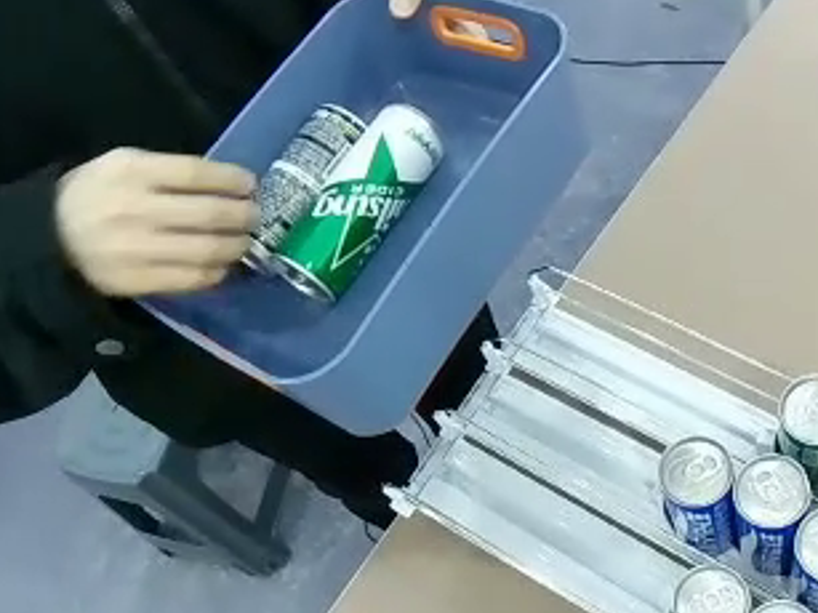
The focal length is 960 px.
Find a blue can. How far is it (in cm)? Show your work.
Location: (774, 491)
Endpoints: (734, 503), (798, 522)
Span in the image = √((798 - 734)² + (522 - 503)²) = 67 px
Actual span ≈ 4.4 cm
Distance = focal length × actual span / span in the image = 960 × 4.4 / 67 = 63.0 cm
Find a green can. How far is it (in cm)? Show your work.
Location: (371, 185)
Endpoints: (325, 176), (390, 223)
Span in the image = √((390 - 325)² + (223 - 176)²) = 80 px
Actual span ≈ 5.1 cm
Distance = focal length × actual span / span in the image = 960 × 5.1 / 80 = 61.2 cm
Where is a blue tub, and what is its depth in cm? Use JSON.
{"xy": [361, 358], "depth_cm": 51.4}
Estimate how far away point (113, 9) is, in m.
0.562
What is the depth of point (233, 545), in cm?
172.4
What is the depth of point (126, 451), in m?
1.517
